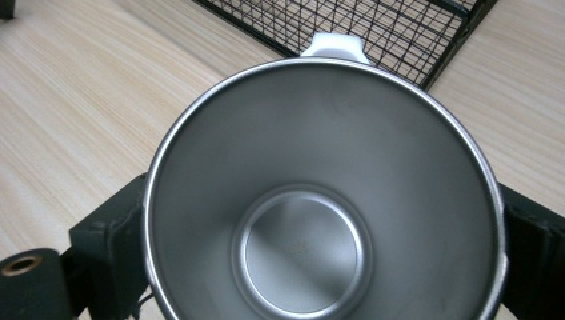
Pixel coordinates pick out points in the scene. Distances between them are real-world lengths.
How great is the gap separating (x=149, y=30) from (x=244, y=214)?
24.7cm

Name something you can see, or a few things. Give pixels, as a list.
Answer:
- mug [307, 167]

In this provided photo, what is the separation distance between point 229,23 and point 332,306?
0.259m

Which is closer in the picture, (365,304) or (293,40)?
(365,304)

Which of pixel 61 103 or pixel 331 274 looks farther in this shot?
pixel 61 103

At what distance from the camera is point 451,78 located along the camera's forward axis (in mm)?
242

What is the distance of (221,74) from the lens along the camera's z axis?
24.9 centimetres

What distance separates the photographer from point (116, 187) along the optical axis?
0.209 metres

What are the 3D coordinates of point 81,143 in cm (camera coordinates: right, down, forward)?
(-15.7, -1.3, 22.5)

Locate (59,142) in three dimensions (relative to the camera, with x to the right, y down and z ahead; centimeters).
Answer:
(-17.5, -1.4, 22.6)

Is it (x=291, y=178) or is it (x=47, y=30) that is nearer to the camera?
(x=291, y=178)

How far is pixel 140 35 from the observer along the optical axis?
0.272 meters

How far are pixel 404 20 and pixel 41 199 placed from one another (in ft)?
1.096

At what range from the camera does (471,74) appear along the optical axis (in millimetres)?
244

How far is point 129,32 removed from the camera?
275 mm

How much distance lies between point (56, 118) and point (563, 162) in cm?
39.2

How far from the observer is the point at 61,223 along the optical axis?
0.652 ft

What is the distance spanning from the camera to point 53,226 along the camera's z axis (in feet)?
0.651
